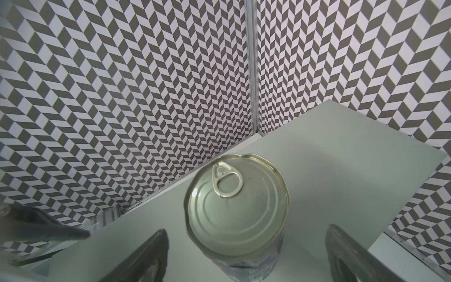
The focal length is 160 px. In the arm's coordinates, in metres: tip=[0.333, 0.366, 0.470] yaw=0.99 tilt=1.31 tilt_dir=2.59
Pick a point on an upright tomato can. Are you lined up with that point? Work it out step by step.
Upright tomato can: at (236, 207)
Spot straight below the gripper: (243, 243)
Gap right in the image ~ -0.004 m
Gap up in the image ~ 0.020 m
Image right, in the arm's axes = (cos(yaw), sin(yaw)) = (cos(0.99), sin(0.99)) = (0.549, 0.836)
Image up, in the arm's axes = (-sin(yaw), cos(yaw)) = (-0.836, 0.549)
Move = gap right * image right + gap up * image up = -0.004 * (0.549, 0.836) + 0.020 * (-0.836, 0.549) = (-0.019, 0.008) m
Target = tip + move = (0.333, 0.366) + (-0.019, 0.008) = (0.314, 0.374) m
Distance to move = sqrt((-0.019)**2 + 0.008**2) = 0.021 m
Lined up (within 0.02 m)? 0.021 >= 0.02, so no
